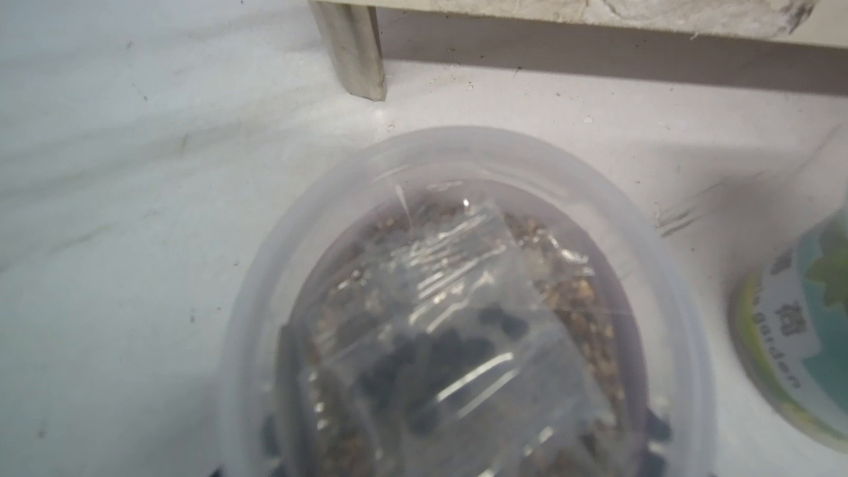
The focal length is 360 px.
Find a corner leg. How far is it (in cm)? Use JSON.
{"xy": [348, 27], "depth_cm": 12.9}
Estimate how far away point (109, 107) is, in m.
0.15
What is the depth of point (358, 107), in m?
0.16
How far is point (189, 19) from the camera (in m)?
0.18
